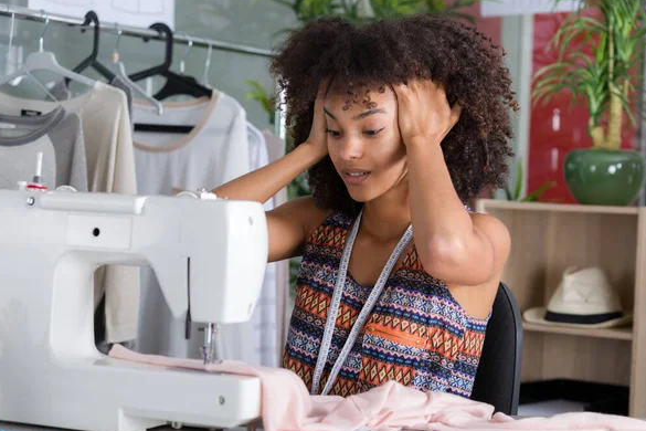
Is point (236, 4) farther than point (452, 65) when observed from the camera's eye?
Yes

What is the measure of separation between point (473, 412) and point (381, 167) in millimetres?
481

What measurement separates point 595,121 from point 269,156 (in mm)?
1119

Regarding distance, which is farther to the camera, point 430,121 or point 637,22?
point 637,22

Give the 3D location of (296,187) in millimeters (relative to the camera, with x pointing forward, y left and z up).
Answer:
(4172, 107, 113)

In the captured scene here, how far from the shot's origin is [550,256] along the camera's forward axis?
384cm

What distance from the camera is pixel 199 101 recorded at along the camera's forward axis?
120 inches

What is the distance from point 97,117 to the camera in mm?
2678

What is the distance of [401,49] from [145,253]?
2.03 feet

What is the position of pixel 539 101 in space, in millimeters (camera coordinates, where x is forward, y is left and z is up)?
(4337, -906, 478)

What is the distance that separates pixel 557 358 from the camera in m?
3.87

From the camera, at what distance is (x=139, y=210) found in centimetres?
150

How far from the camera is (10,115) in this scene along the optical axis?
101 inches

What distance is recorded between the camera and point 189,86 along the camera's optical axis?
3.08 meters

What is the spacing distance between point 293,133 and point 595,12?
2321mm

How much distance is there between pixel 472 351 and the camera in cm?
187

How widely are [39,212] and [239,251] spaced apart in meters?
0.34

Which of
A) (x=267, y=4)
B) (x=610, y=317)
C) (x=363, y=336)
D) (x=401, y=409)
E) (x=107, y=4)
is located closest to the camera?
(x=401, y=409)

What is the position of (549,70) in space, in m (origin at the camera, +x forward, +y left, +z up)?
(4.25, -0.93, 0.60)

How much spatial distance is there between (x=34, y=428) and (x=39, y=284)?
0.71 feet

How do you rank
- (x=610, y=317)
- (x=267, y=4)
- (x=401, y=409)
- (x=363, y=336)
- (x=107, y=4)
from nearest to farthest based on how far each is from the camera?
(x=401, y=409) → (x=363, y=336) → (x=107, y=4) → (x=610, y=317) → (x=267, y=4)

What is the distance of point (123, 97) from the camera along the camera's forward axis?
2.66 m

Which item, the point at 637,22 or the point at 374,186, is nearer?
the point at 374,186
